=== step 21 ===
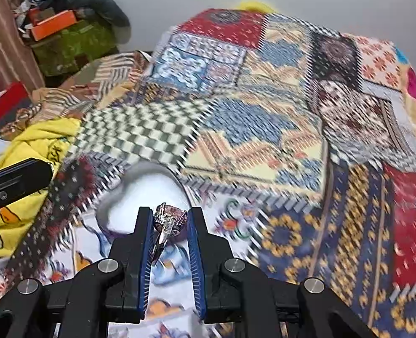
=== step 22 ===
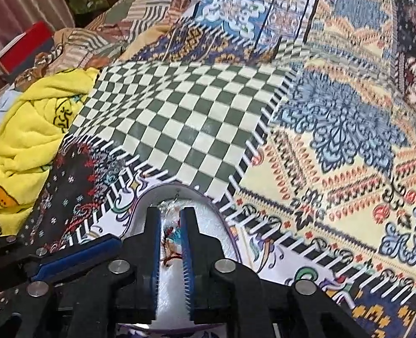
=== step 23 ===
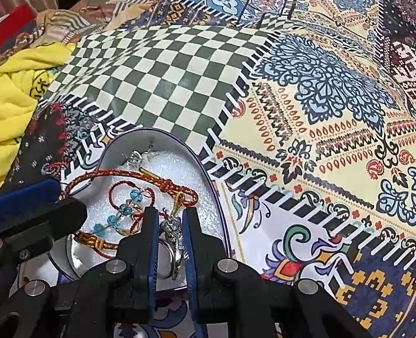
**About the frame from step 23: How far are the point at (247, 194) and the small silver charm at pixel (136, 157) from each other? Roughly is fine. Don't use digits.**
Seventy-four millimetres.

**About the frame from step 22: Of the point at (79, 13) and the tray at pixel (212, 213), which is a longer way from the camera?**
The point at (79, 13).

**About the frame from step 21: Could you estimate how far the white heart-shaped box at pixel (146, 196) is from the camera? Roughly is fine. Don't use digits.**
Two hundred seventy-nine millimetres.

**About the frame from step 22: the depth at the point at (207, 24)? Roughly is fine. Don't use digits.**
Three hundred ninety-eight millimetres.

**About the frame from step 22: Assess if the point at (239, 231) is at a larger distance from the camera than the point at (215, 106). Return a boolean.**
False

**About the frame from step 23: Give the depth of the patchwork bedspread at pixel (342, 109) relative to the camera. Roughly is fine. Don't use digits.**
One hundred sixty-four millimetres.

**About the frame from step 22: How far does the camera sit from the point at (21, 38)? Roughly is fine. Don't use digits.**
Seven hundred eighty-nine millimetres.

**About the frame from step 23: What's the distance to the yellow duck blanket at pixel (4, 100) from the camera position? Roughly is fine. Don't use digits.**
Three hundred twenty-six millimetres.

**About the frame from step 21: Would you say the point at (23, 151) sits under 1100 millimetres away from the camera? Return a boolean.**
True

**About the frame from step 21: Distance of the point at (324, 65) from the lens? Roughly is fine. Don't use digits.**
Five hundred seventy-one millimetres.

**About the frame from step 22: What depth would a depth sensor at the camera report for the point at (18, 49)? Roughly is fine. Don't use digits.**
Seven hundred ninety-eight millimetres.

